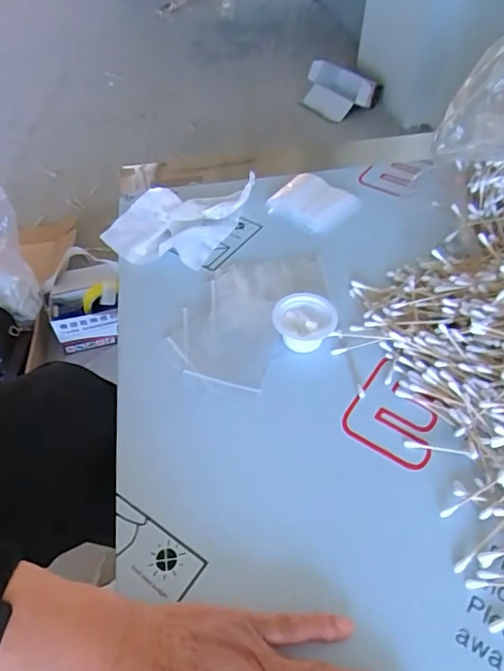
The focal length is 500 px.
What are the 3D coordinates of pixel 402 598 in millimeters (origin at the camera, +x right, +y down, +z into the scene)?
(94, 165, 316)

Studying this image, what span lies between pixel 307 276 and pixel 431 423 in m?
0.186

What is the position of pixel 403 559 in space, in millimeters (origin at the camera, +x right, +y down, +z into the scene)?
(99, 146, 329)

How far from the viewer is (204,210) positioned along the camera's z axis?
0.544 m

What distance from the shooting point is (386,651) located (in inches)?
11.80

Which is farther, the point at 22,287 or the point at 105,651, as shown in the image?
the point at 22,287

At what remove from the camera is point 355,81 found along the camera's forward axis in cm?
158.4

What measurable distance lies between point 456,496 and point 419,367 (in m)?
0.104

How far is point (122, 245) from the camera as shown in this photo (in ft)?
1.696

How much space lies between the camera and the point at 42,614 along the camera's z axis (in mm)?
251

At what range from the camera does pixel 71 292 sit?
1007 mm

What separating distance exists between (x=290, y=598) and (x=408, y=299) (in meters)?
0.268

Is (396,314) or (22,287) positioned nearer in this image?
(396,314)

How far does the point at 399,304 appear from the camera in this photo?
0.452 metres

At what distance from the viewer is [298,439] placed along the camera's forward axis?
1.276 feet

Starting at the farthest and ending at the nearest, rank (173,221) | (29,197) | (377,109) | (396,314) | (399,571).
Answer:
(377,109) > (29,197) > (173,221) > (396,314) > (399,571)

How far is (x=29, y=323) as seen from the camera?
0.983m

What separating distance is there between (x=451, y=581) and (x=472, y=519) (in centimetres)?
4.4

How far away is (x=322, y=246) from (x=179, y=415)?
0.244m

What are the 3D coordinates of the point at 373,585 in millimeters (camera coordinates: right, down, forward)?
(78, 159, 320)

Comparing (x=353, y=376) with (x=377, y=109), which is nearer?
(x=353, y=376)

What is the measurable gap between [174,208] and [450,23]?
1.304 meters

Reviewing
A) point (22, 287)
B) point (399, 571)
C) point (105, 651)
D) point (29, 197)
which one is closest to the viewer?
point (105, 651)
